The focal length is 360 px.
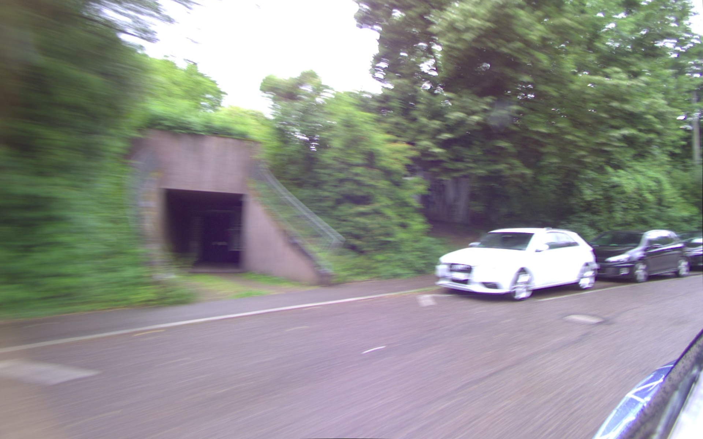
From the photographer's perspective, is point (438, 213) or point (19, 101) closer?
point (19, 101)

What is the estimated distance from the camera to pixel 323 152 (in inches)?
470

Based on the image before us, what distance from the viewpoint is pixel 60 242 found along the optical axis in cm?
602

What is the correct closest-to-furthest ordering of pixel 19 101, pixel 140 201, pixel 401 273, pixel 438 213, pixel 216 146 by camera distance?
pixel 19 101
pixel 140 201
pixel 401 273
pixel 216 146
pixel 438 213

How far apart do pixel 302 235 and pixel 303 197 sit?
2132mm

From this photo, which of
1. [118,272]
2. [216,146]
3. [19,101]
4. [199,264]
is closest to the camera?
[19,101]

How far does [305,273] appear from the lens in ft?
31.6

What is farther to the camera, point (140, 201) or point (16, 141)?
point (140, 201)

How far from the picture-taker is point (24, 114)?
561 centimetres

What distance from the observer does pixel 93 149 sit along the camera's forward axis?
6798 mm

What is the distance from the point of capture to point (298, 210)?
43.1ft

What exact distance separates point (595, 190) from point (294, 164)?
1480cm

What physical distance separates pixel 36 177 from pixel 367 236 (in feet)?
23.6

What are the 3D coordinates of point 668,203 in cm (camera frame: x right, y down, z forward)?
(1628, -60, 1842)

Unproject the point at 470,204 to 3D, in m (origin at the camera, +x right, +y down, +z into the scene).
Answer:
(7.05, -0.58, 20.73)

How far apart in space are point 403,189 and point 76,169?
822 cm

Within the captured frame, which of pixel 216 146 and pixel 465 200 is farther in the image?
pixel 465 200

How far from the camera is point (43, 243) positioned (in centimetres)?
575

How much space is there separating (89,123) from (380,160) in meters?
6.81

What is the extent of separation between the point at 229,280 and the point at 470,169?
8457 millimetres

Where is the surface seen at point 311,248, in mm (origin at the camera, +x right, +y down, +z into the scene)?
(-1015, 923, 10495)

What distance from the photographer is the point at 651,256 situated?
10.1 meters

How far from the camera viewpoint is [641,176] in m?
17.6
